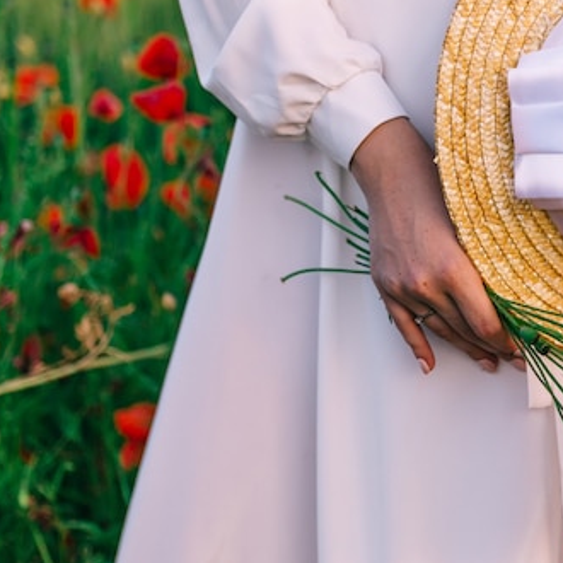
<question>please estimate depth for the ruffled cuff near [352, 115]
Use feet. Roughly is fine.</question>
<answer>5 ft</answer>
